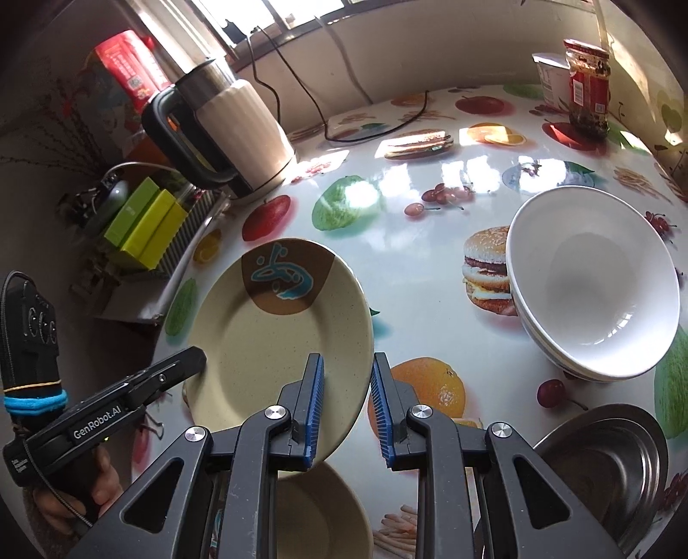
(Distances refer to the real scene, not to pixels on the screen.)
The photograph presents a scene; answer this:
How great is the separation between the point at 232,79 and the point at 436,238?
0.36 m

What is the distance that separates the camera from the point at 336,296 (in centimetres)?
13.1

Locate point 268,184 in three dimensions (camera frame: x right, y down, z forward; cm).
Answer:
(-11.6, -16.5, 36.9)

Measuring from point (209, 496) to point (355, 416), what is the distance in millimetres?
68

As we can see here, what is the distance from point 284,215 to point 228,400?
0.24 m

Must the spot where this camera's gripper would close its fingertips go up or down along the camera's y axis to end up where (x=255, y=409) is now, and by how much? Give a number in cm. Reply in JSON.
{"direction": "down", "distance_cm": 3.0}

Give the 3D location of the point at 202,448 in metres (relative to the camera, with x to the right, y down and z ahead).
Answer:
(-0.039, 0.043, 0.056)

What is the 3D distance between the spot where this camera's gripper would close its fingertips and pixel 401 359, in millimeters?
60

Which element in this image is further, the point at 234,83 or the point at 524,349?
the point at 234,83

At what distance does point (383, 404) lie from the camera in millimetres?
83

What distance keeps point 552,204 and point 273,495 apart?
17.9 cm

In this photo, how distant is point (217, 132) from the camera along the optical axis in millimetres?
284

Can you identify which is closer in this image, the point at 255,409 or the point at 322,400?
the point at 322,400

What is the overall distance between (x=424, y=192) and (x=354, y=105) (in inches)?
14.92

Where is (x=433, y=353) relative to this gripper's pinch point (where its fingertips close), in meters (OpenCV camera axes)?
(0.059, 0.005, 0.038)

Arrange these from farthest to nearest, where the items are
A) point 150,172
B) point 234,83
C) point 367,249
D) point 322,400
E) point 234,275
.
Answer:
point 150,172
point 234,83
point 367,249
point 234,275
point 322,400

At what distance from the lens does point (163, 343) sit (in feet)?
1.02

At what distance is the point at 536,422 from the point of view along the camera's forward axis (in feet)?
0.38

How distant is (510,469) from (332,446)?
0.07 m

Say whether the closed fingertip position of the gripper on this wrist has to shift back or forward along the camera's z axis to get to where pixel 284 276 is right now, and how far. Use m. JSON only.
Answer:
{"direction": "forward", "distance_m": 0.027}

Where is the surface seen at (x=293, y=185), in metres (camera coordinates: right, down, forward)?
(-0.073, -0.154, 0.356)

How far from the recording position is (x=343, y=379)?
0.11m

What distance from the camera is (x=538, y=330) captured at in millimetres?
84

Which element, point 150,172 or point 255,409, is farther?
point 150,172

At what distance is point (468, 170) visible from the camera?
0.23 meters

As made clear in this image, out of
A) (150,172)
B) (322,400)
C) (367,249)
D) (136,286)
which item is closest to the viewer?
(322,400)

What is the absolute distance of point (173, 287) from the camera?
0.40 m
